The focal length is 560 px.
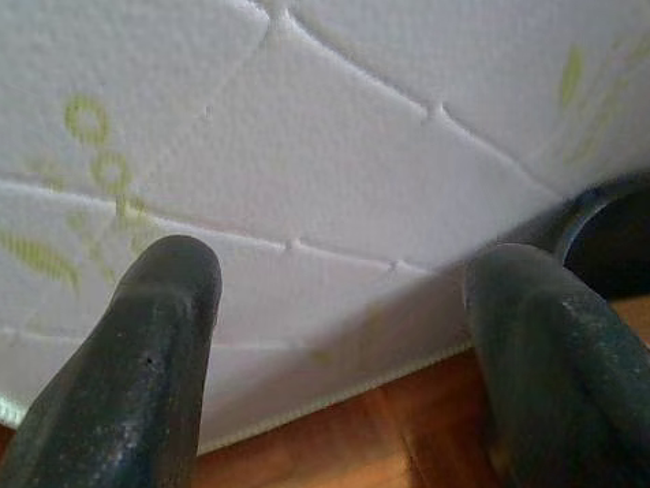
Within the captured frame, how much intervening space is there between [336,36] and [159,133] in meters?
0.076

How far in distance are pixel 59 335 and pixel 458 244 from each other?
10.74 inches

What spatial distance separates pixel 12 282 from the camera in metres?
0.247

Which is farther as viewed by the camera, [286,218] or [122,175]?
[286,218]

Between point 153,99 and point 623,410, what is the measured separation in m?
0.178

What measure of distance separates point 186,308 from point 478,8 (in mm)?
199

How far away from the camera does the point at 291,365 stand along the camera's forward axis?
1.603ft

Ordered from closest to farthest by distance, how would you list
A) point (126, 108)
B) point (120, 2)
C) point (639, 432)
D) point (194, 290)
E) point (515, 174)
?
point (639, 432), point (194, 290), point (120, 2), point (126, 108), point (515, 174)

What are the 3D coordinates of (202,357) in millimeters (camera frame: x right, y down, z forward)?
(-19, 17, 85)

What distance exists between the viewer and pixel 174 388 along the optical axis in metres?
0.066

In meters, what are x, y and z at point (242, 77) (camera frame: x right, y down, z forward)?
(-0.031, -0.062, 0.204)

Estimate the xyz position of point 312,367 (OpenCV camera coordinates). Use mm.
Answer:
(-13, 114, 515)

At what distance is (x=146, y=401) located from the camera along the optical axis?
60 millimetres

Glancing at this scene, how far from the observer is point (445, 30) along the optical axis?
22.6cm

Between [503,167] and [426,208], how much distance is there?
0.052 m

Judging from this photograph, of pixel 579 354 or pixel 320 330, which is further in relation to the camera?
pixel 320 330

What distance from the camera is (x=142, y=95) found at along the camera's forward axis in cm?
19.3

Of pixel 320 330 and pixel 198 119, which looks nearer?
pixel 198 119

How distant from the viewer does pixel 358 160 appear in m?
0.275

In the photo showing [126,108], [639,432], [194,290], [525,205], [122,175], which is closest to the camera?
[639,432]

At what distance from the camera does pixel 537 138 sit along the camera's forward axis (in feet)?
1.086

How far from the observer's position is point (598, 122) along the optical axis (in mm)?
344
